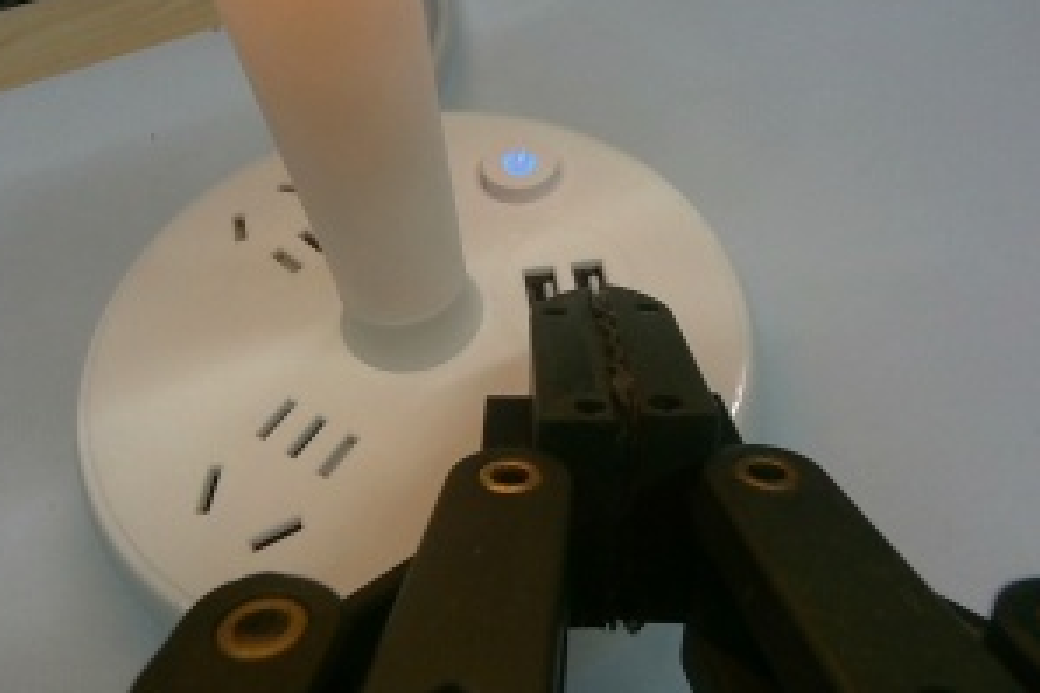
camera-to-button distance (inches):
6
